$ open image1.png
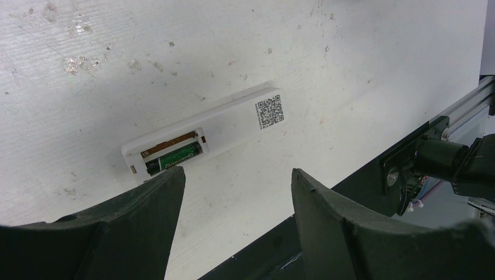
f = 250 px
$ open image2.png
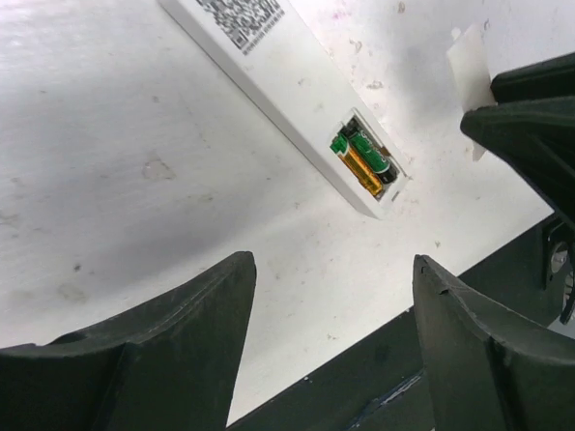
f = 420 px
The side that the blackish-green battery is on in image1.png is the left.
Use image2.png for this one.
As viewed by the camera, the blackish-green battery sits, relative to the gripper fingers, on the right.
